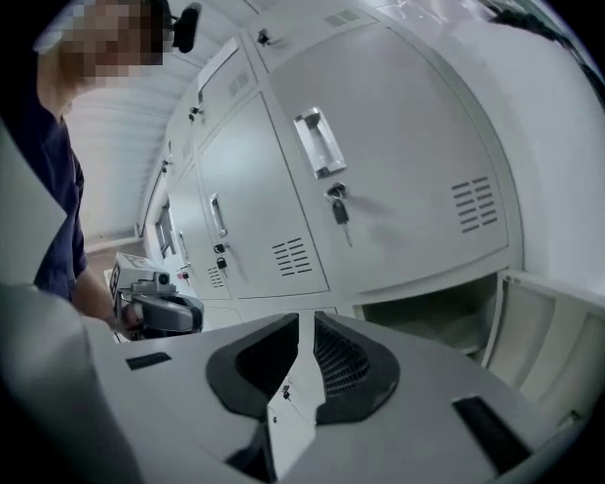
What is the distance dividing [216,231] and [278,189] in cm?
22.0

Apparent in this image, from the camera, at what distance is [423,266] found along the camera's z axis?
153 mm

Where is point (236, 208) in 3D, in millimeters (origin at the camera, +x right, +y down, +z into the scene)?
(-145, -72, 303)

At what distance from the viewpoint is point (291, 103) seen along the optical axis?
19.1 centimetres

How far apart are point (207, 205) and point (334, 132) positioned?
1.171 ft

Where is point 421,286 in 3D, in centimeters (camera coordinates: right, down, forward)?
(16.6, 6.4, 16.7)

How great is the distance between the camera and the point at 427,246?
0.487ft

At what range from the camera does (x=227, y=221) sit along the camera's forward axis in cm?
32.5

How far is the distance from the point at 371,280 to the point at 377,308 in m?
0.073

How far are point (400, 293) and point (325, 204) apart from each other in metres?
0.168

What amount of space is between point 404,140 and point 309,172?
0.139 metres

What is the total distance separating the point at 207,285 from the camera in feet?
1.452

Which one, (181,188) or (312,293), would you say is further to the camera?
(181,188)

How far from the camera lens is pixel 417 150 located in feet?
0.440

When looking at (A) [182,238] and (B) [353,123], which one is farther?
(A) [182,238]

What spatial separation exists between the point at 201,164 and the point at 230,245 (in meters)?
0.261

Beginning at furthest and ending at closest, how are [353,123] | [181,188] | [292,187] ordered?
[181,188]
[292,187]
[353,123]

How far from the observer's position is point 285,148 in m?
0.223

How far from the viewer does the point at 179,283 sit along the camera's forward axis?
4.049 feet

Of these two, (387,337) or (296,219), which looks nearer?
(387,337)

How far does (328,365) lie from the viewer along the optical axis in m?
0.081

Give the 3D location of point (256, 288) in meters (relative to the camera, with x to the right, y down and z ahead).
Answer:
(-0.104, 0.106, 0.320)

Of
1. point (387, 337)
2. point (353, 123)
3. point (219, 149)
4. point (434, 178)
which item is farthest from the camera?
point (219, 149)
